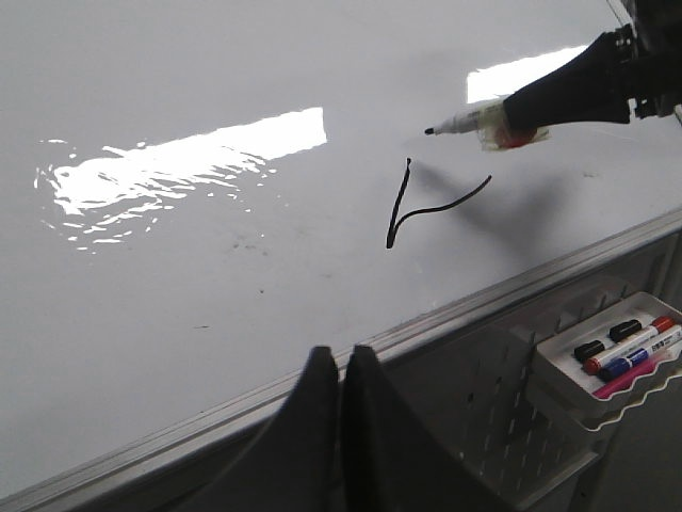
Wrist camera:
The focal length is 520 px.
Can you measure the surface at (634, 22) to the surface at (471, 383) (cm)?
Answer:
34.1
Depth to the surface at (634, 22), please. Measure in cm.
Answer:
30.0
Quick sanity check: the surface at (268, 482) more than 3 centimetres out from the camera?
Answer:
Yes.
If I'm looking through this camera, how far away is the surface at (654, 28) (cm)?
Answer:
28.5
